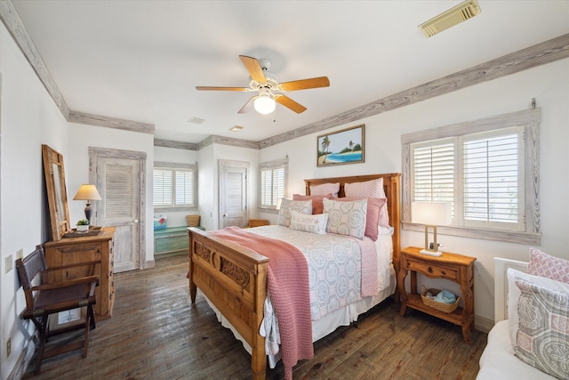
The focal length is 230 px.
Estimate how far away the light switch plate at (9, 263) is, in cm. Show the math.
Edges: (8, 254), (8, 272)
True span ≈ 13.0 cm
Span in the image = 272 − 254 = 18 px
Depth = focal length × true span / span in the image = 230 × 13.0 / 18 = 166.1 cm
